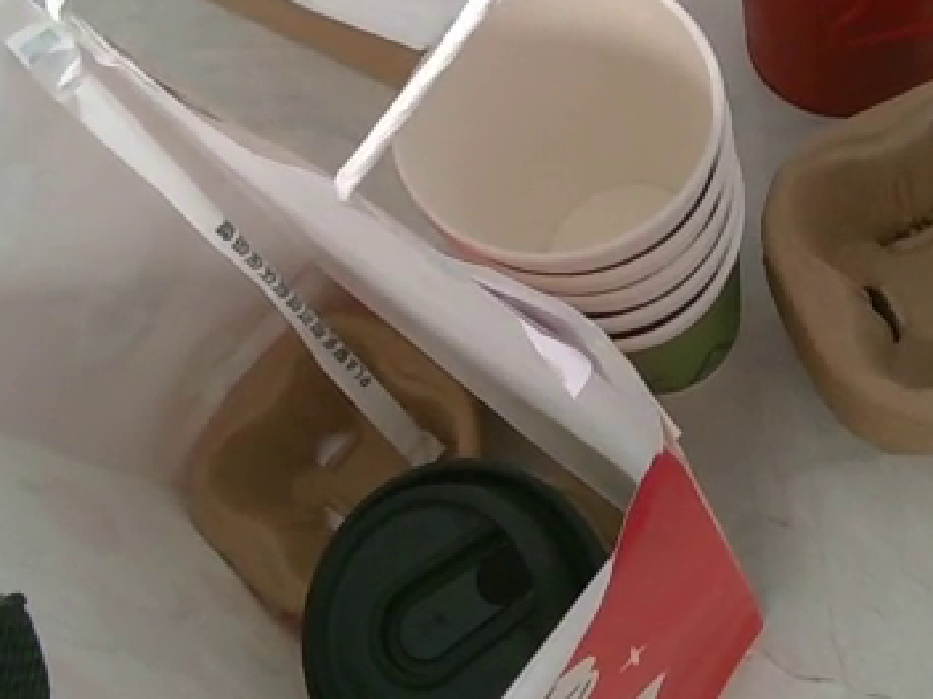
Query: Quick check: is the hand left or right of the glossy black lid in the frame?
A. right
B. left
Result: A
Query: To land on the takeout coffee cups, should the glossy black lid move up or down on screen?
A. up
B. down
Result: A
